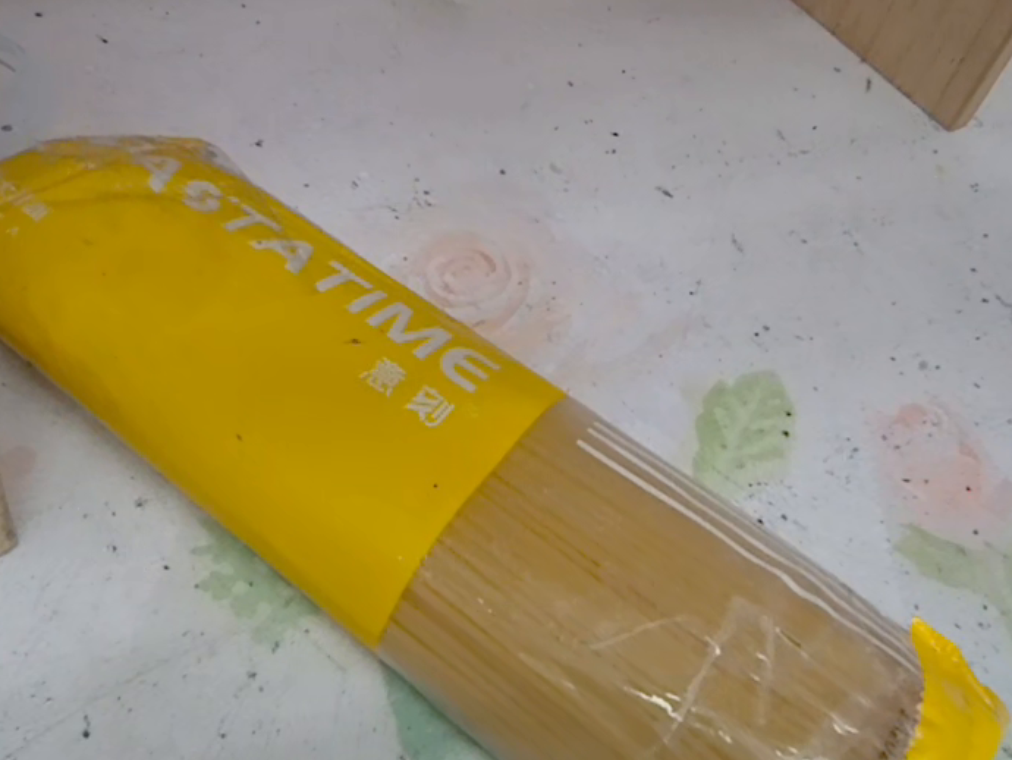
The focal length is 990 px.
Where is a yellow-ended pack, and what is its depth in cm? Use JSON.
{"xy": [757, 737], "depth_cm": 19.6}
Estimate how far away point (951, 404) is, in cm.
31.4
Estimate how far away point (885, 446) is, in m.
0.297
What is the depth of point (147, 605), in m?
0.219
